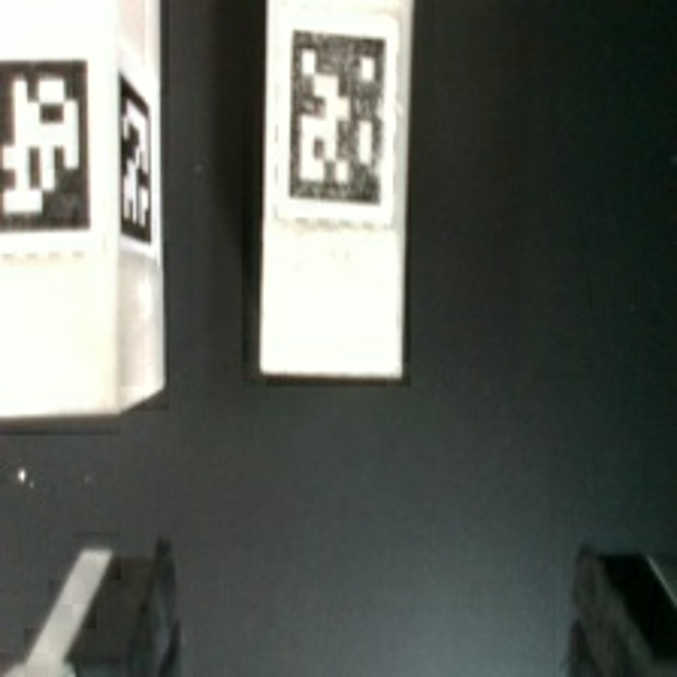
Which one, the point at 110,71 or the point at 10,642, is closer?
the point at 110,71

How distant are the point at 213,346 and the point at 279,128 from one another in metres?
0.044

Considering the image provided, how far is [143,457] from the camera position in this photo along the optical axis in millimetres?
129

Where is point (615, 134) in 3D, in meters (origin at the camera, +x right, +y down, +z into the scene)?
(0.077, -0.031, 0.135)

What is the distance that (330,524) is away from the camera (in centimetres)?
13.4

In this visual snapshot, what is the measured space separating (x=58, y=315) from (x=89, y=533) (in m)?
0.045

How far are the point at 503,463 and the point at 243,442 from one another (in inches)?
2.90

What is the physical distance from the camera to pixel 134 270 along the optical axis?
0.110 metres

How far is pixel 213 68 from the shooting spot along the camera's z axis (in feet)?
0.412

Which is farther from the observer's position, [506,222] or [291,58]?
[506,222]

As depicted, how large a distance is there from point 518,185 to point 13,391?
0.126 m

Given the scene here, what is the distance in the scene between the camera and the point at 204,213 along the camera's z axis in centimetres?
12.7

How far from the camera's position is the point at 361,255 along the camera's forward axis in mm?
105

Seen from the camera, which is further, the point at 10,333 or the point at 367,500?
the point at 367,500

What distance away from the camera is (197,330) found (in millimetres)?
129

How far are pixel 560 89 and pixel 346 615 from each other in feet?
0.334

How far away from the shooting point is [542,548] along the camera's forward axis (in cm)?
13.9

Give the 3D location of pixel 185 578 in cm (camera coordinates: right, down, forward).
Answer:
(-4.3, 3.8, 13.1)

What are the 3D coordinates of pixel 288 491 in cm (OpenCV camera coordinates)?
(-1.5, 2.5, 13.3)

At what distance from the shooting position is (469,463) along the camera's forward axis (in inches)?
5.37
